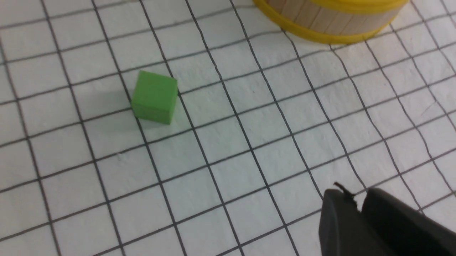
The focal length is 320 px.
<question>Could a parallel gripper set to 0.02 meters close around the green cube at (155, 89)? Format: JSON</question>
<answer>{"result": false}</answer>
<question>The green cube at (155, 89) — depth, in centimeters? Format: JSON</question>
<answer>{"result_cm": 28.8}</answer>
